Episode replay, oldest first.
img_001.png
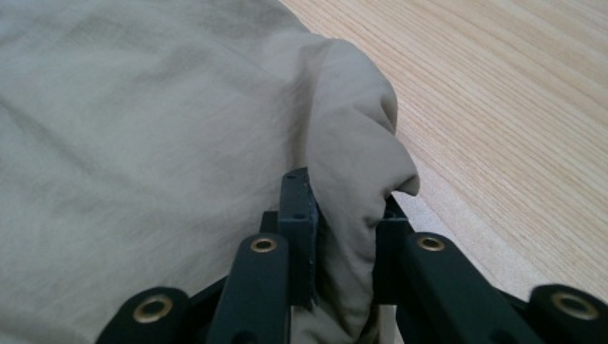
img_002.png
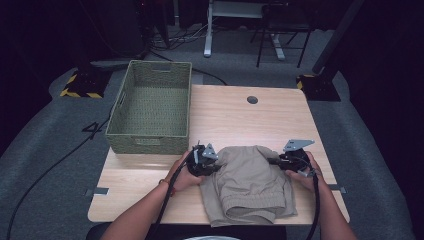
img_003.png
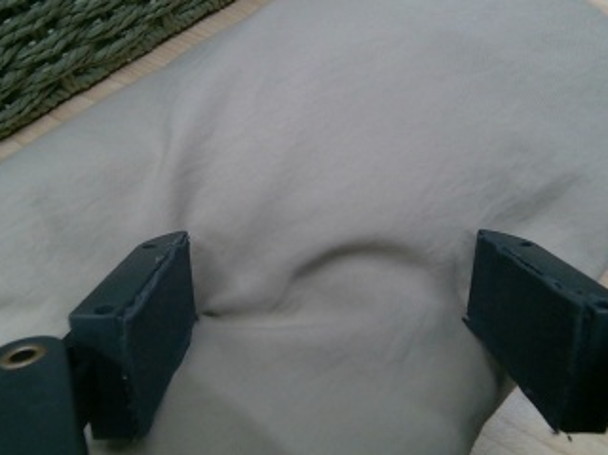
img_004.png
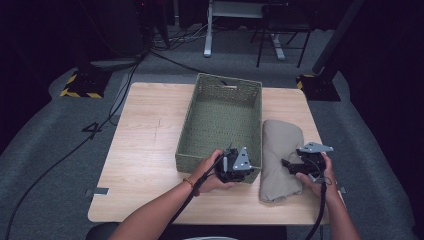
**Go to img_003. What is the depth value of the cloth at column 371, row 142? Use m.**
approx. 0.113 m

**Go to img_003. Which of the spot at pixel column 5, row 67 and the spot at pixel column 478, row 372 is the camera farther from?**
the spot at pixel column 5, row 67

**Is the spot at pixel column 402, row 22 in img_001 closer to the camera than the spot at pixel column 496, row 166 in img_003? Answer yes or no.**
no

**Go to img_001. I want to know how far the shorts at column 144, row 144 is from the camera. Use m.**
approx. 0.118 m

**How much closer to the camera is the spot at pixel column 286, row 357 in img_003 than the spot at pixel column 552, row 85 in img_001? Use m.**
0.058 m

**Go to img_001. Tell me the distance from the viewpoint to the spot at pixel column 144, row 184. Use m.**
approx. 0.106 m

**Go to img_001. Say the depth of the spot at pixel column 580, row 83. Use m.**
approx. 0.148 m

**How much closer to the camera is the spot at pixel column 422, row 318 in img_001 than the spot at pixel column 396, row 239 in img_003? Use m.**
0.036 m

